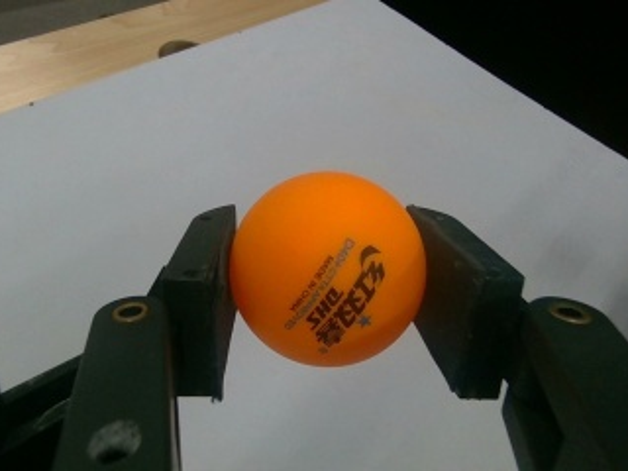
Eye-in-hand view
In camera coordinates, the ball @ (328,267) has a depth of 8.1 cm.
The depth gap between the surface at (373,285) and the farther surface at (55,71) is 25.5 cm.
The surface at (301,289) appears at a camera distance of 8.2 cm.
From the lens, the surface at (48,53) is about 34.7 cm away.
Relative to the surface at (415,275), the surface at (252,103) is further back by 25.4 cm.
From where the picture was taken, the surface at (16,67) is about 33.0 cm away.
